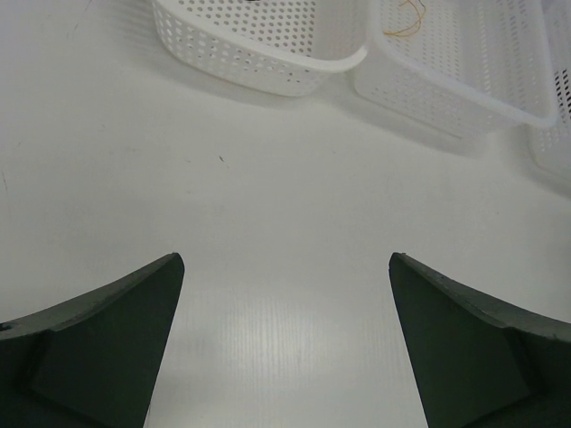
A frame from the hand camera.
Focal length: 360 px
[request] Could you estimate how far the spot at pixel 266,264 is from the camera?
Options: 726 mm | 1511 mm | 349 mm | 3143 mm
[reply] 349 mm
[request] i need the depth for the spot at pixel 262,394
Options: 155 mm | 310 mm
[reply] 310 mm
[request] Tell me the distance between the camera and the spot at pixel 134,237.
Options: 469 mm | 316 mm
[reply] 316 mm
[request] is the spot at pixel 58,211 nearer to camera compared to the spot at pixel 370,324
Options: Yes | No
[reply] Yes
